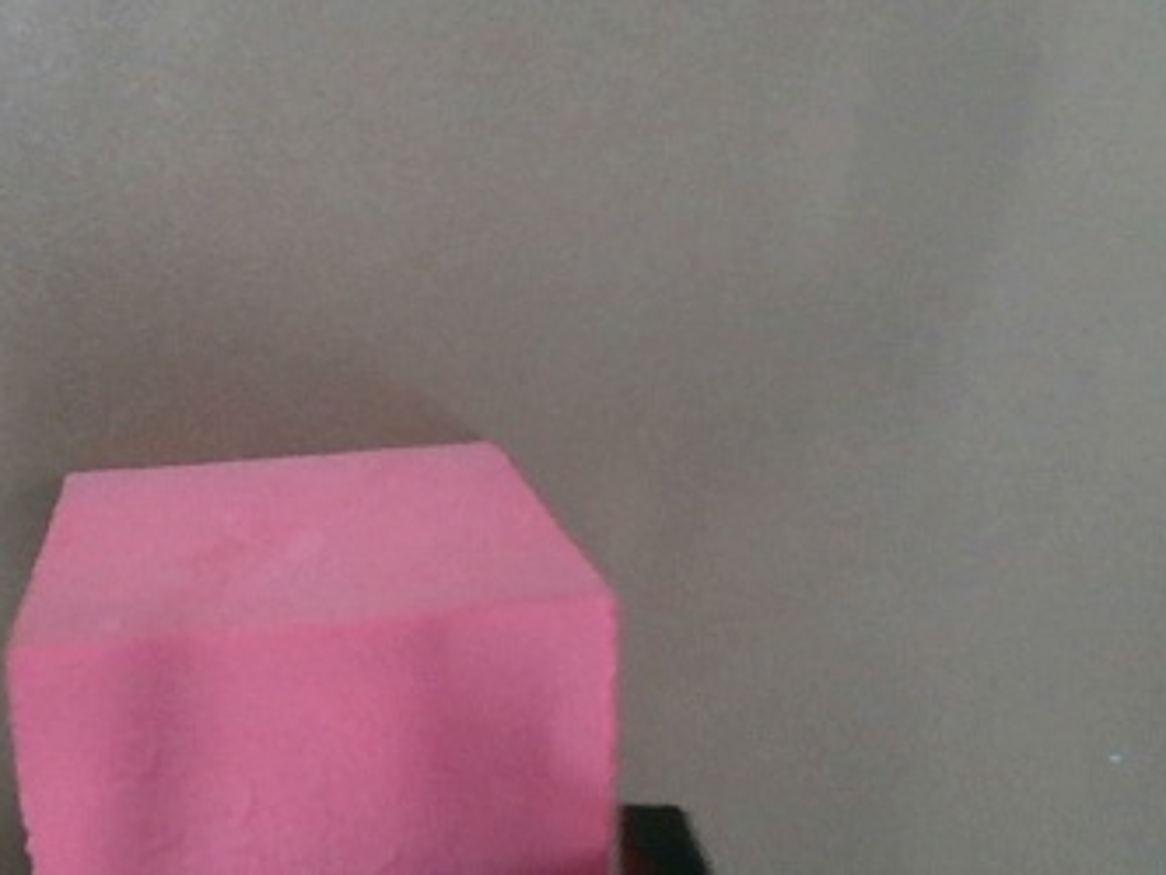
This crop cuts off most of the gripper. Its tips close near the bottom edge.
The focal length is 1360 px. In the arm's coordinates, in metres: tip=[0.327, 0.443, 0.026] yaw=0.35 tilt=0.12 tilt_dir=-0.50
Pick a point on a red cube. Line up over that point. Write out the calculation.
Red cube: at (316, 834)
Going straight down, the gripper lands at: (300, 855)
Error right in the image ≈ 0.001 m
Error up in the image ≈ 0.022 m
Image right, in the arm's axes = (cos(yaw), sin(yaw)) = (cos(0.35), sin(0.35)) = (0.939, 0.343)
Image up, in the arm's axes = (-sin(yaw), cos(yaw)) = (-0.343, 0.939)
Move = error right × image right + error up × image up = 0.001 × (0.939, 0.343) + 0.022 × (-0.343, 0.939) = (-0.007, 0.021) m
New position = tip + move = (0.327, 0.443) + (-0.007, 0.021) = (0.320, 0.464) m
Length of the move = √((-0.007)² + 0.021²) = 0.022 m
Lined up before the move (within 0.02 m)? 0.022 ≥ 0.02, so no
